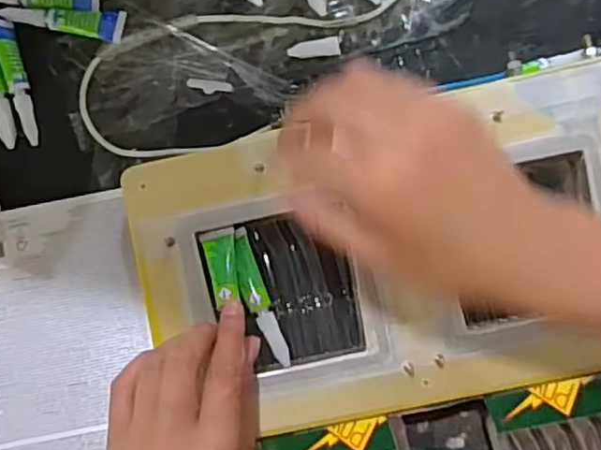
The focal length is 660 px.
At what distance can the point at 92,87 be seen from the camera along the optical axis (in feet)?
1.376

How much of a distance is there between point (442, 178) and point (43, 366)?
25.9cm

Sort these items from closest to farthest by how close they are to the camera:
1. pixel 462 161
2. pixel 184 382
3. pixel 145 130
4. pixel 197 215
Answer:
1. pixel 462 161
2. pixel 184 382
3. pixel 197 215
4. pixel 145 130

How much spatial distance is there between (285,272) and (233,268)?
3.2 cm

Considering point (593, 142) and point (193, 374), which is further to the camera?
point (593, 142)

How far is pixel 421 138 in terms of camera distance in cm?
27.0

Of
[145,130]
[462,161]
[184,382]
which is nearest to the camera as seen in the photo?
[462,161]

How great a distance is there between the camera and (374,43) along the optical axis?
421mm

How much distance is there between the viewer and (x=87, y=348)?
384mm

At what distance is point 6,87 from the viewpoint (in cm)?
41.0

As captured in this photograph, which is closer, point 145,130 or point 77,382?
point 77,382

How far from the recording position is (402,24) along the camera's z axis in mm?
423

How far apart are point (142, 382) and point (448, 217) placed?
165mm

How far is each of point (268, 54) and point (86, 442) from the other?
26.3 cm

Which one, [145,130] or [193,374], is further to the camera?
[145,130]

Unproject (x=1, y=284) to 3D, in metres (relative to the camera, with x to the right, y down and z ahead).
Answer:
(-0.185, 0.037, 0.391)

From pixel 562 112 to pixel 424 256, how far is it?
0.157 m

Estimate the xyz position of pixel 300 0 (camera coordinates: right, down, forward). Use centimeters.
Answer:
(-0.2, -14.0, 42.2)

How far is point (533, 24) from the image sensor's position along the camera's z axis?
0.426 m

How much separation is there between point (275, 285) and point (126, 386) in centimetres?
10.5

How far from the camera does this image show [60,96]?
0.418 meters

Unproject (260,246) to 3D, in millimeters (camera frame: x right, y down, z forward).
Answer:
(-24, 13, 383)

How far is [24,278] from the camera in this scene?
15.43 inches
